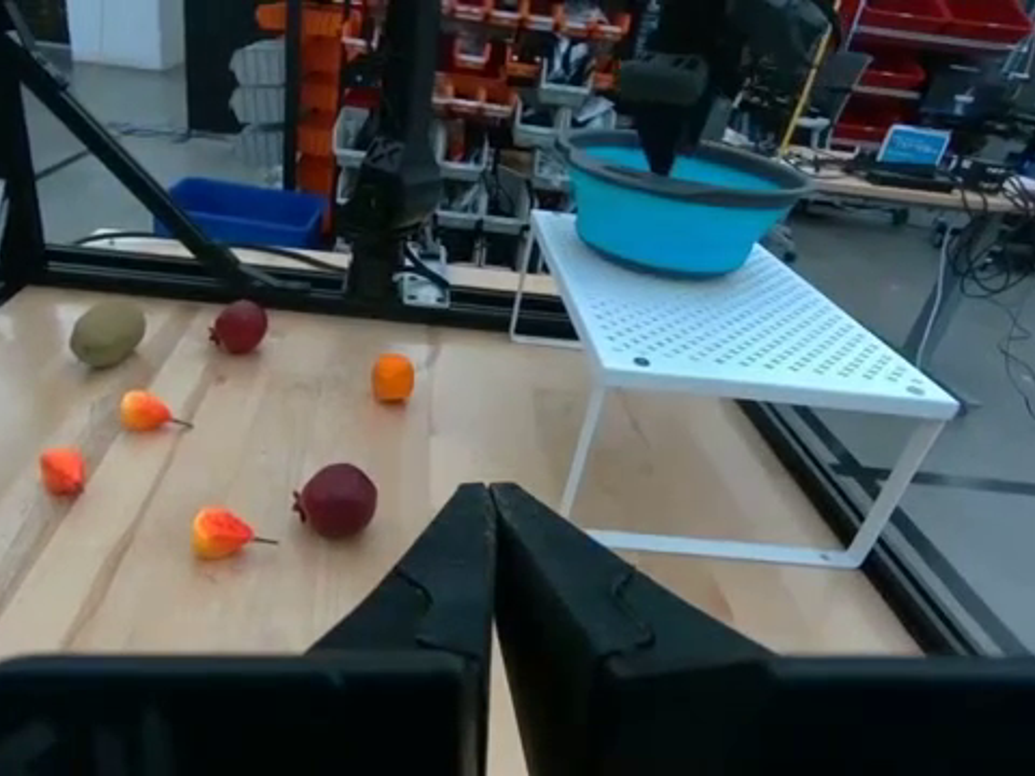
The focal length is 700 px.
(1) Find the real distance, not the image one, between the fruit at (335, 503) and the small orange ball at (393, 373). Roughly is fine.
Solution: 18 cm
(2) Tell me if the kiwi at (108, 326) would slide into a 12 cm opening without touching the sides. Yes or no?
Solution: Yes
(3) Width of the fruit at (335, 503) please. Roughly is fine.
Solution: 4 cm
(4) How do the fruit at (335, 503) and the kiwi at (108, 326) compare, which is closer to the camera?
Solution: The fruit
